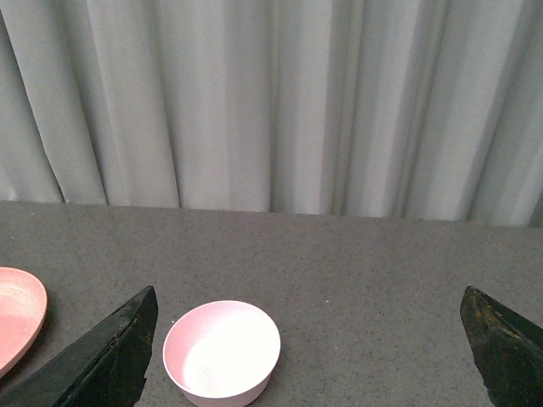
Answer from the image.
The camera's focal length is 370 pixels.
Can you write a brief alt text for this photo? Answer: A robot gripper's dark fingers reach over a grey surface holding two pink dishes.
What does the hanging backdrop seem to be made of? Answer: Fabric
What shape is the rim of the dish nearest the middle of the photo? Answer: Round
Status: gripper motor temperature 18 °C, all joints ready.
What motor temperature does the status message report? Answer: The gripper motor temperature is reported as 18 °C.
Work out which of the point at (401, 208) and the point at (16, 75) is closer to the camera. Answer: The point at (16, 75)
How much further from the lens than the plate @ (6, 320) is the point at (195, 154)? No need to be exact. Answer: 22 cm
i need the depth for the bowl @ (222, 354)
No need to be exact. Answer: 43 cm
